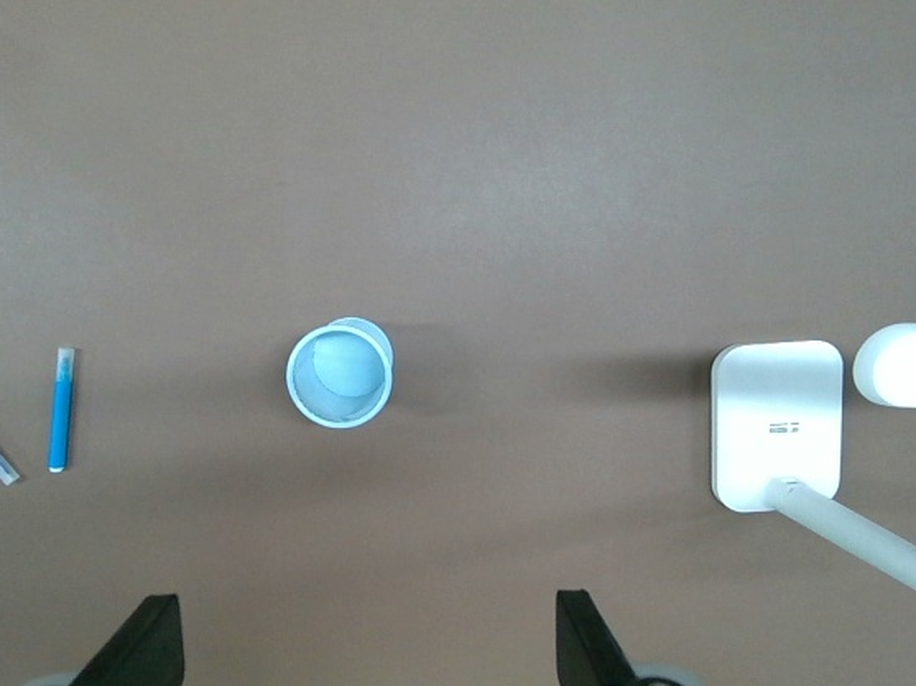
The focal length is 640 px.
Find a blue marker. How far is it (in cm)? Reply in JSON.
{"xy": [61, 410], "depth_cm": 65.2}
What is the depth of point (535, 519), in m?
0.659
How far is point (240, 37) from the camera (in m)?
0.593
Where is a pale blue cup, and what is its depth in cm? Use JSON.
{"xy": [341, 374], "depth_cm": 63.3}
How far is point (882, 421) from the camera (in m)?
0.624
